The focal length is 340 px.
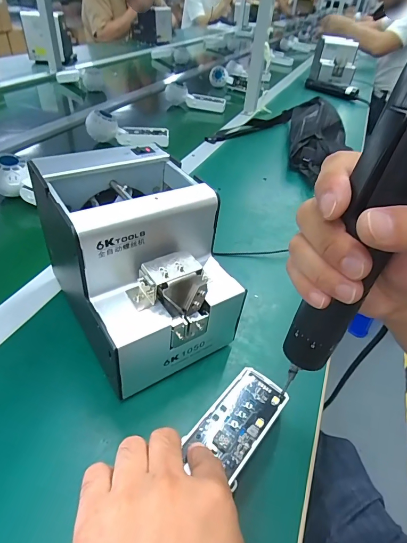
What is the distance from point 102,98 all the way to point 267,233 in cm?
78.9

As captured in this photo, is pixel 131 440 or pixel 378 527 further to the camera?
pixel 378 527

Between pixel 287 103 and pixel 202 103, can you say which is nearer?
pixel 202 103

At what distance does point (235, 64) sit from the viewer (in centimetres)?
117.5

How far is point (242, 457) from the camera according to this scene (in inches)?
9.70

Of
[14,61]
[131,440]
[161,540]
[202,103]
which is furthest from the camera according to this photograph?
[14,61]

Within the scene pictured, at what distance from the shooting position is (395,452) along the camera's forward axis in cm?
94.1

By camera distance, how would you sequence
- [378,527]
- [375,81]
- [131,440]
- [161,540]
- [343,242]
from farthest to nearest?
[375,81] → [378,527] → [131,440] → [343,242] → [161,540]

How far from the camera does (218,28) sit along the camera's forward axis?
209.7cm

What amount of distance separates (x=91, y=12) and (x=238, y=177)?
1624 mm

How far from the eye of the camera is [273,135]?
32.18 inches

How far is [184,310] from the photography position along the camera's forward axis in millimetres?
276

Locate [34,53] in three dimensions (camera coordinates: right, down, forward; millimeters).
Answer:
(-561, -722, 1117)

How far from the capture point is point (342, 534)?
1.218ft

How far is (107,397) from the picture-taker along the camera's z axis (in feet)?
0.951

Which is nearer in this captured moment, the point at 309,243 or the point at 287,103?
the point at 309,243

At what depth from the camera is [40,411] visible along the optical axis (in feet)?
0.894

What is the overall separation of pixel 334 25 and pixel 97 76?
4.249 feet

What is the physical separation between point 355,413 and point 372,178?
1.013 meters

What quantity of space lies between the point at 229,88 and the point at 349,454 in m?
1.092

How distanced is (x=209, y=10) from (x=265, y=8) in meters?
1.478

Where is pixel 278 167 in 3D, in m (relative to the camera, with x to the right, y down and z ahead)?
(0.156, -0.214, 0.695)

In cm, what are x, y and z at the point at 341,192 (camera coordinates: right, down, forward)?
(7.1, -4.0, 17.3)
